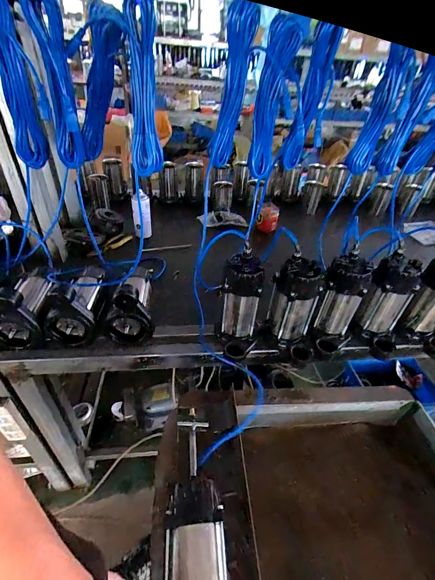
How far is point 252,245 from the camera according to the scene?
137.0cm

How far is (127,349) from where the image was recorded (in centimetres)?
74.1

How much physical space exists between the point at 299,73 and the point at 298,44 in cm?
6.0

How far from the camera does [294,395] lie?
67.4 cm

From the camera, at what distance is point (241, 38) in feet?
2.266

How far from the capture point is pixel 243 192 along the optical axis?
1452mm

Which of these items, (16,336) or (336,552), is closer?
(336,552)

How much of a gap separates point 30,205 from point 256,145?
2.282 feet

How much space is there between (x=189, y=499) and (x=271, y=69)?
0.893m

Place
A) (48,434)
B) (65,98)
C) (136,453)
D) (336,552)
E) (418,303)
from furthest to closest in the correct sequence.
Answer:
(136,453) > (48,434) > (418,303) > (65,98) > (336,552)

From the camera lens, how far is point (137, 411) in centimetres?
126.9

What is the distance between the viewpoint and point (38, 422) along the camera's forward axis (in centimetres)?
84.1

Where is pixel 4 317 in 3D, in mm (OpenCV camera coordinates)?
(-468, 60, 661)

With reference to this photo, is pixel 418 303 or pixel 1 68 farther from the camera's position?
pixel 418 303

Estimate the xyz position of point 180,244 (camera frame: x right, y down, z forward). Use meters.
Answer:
(-0.144, -0.177, 1.163)

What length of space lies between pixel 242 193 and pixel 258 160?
59.0cm

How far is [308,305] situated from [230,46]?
0.629 m

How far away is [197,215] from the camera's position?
4.230 feet

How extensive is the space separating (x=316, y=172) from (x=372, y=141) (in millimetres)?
698

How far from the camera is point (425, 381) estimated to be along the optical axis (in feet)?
4.961

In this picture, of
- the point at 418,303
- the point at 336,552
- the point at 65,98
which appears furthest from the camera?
the point at 418,303

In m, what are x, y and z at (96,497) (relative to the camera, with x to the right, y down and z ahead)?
(-0.463, 0.791, 1.147)
